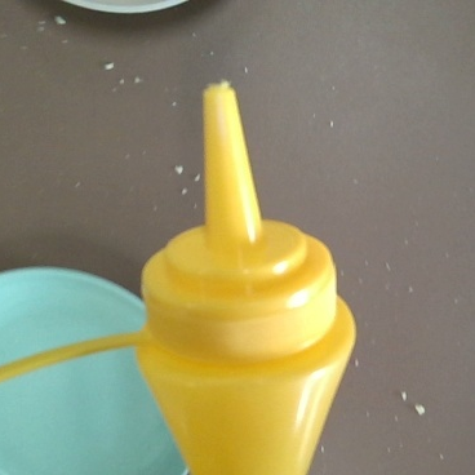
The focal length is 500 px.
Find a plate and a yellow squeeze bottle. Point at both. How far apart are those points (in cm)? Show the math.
Plate: pixel (62, 452), depth ≈ 36.8 cm
Yellow squeeze bottle: pixel (245, 347), depth ≈ 8.9 cm
Gap across the image ≈ 19.7 cm
Depth gap = 36.8 − 8.9 = 27.9 cm
Distance = √(gap across the image² + depth gap²) = √(19.7² + 27.9²) = 34.2 cm
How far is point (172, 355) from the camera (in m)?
0.092
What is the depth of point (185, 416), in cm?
9.3
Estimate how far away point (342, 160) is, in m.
0.347
